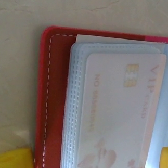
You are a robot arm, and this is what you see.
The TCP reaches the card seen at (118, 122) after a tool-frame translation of eleven millimetres to the right, nine millimetres up and fourteen millimetres forward.
